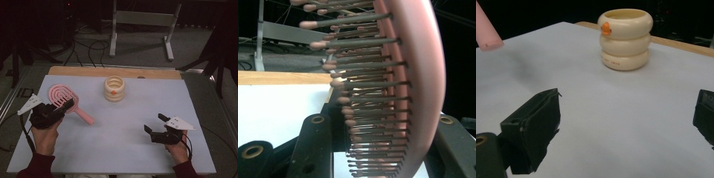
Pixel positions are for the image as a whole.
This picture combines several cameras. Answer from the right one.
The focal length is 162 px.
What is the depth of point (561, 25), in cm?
60.1
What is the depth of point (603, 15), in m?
0.296
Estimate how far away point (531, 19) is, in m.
0.666
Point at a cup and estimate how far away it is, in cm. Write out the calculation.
Position in the image: (624, 39)
Edges: (599, 40), (650, 40)
Span in pixels = 650 - 599 = 51 px
Actual span ~ 9.6 cm
Depth = focal length * actual span / span in pixels = 162 * 9.6 / 51 = 30.5 cm
